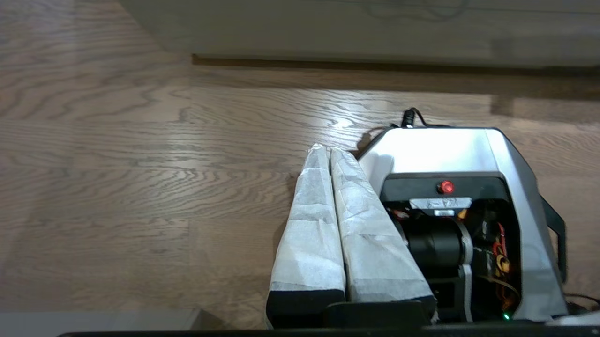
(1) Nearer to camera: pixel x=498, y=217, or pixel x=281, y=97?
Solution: Pixel x=498, y=217 is in front.
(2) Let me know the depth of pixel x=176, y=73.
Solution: I'd say 851mm.
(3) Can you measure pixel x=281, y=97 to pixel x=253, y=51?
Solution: Best guess: 154mm.
